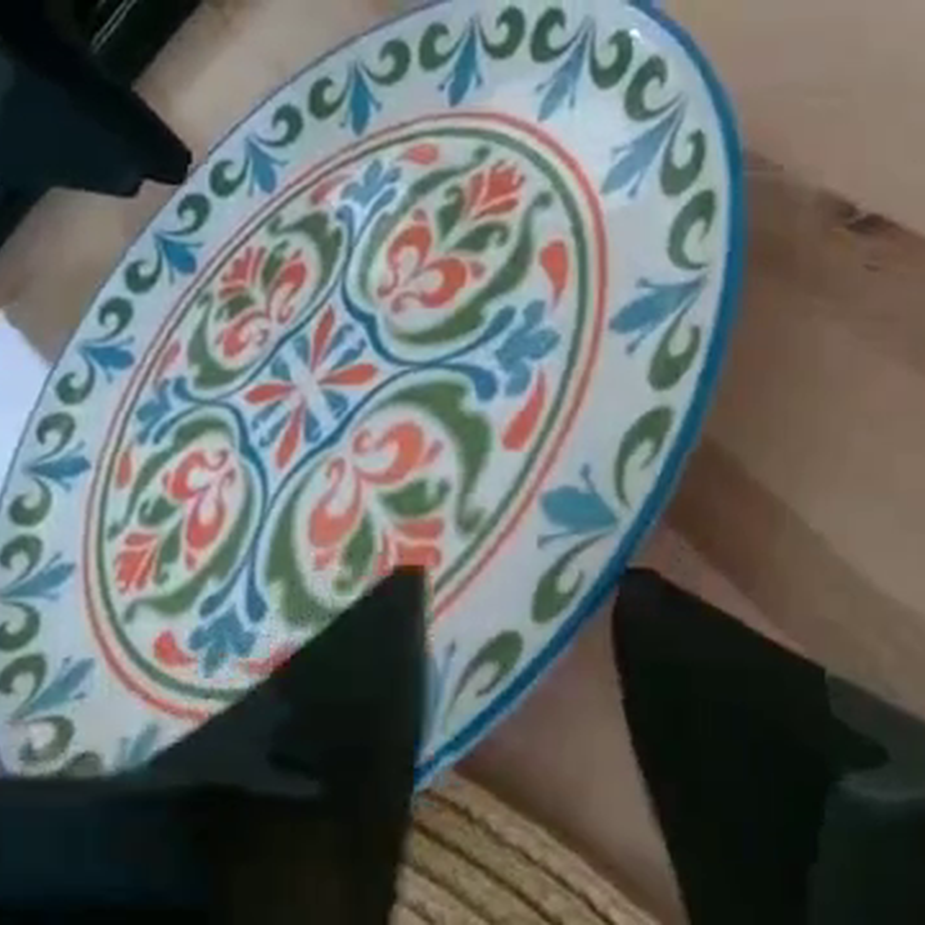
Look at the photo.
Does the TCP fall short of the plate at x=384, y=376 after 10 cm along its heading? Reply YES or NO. NO
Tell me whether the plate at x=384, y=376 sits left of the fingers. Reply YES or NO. YES
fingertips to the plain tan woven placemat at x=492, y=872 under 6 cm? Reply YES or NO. YES
